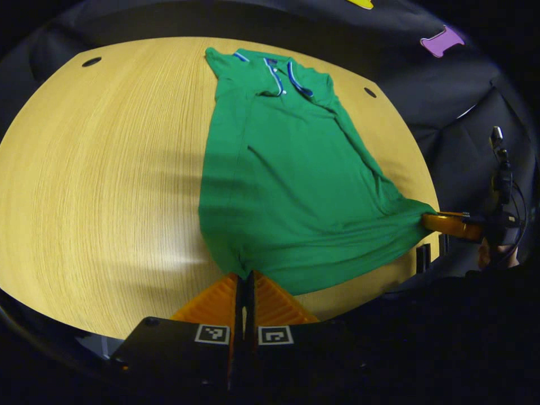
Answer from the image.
**Question:** depth from camera for the green shirt at [290, 180]
Answer in centimeters. Tell me briefly.
**Answer:** Around 21.2 centimetres.

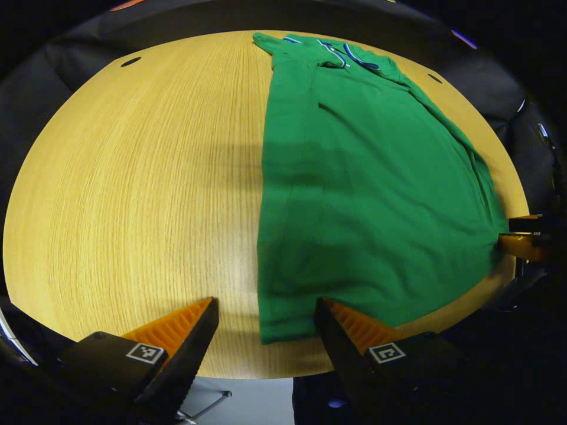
**Question:** depth from camera for the pale wooden table at [136, 195]
Answer in centimeters. Tell me briefly.
**Answer:** Around 12.2 centimetres.

